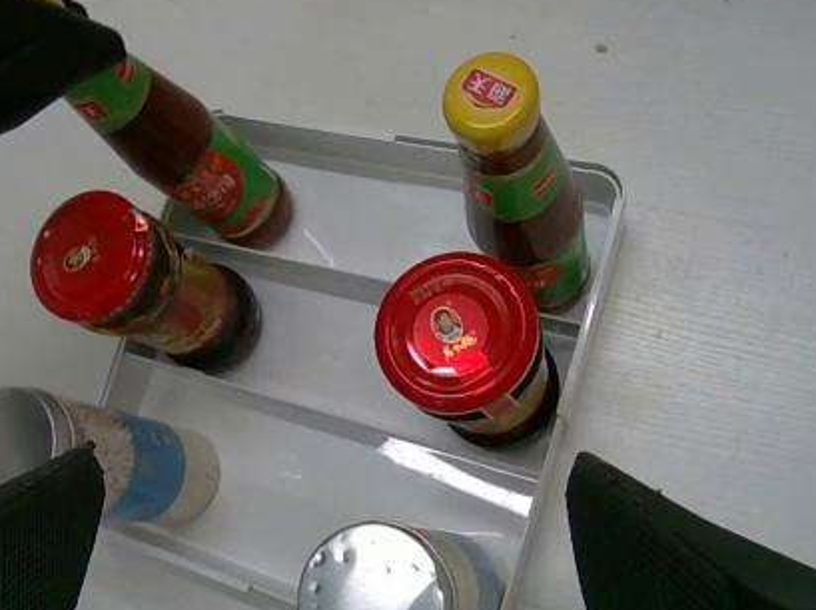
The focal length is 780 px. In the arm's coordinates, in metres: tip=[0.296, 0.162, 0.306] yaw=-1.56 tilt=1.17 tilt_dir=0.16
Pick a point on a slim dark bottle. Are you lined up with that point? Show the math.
Slim dark bottle: at (182, 142)
Spot straight below the gripper: (527, 541)
Gap right in the picture ≈ -0.153 m
Gap up in the picture ≈ 0.197 m
Picture right, in the arm's axes = (cos(yaw), sin(yaw)) = (cos(-1.56), sin(-1.56)) = (0.011, -1.000)
Picture up, in the arm's axes = (-sin(yaw), cos(yaw)) = (1.000, 0.011)
Move = gap right × picture right + gap up × picture up = -0.153 × (0.011, -1.000) + 0.197 × (1.000, 0.011) = (0.195, 0.155) m
Goal = tip + move = (0.296, 0.162) + (0.195, 0.155) = (0.491, 0.317) m
Length of the move = √(0.195² + 0.155²) = 0.249 m
Lined up (within 0.02 m)? 0.249 ≥ 0.02, so no
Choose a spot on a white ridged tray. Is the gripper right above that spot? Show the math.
White ridged tray: at (595, 290)
Spot straight below the gripper: (527, 541)
Gap right in the picture ≈ 0.042 m
Gap up in the picture ≈ 0.123 m
Picture right, in the arm's axes = (cos(yaw), sin(yaw)) = (cos(-1.56), sin(-1.56)) = (0.011, -1.000)
Picture up, in the arm's axes = (-sin(yaw), cos(yaw)) = (1.000, 0.011)
Move = gap right × picture right + gap up × picture up = 0.042 × (0.011, -1.000) + 0.123 × (1.000, 0.011) = (0.123, -0.041) m
Goal = tip + move = (0.296, 0.162) + (0.123, -0.041) = (0.419, 0.121) m
Length of the move = √(0.123² + (-0.041)²) = 0.130 m
Lined up (within 0.02 m)? 0.130 ≥ 0.02, so no
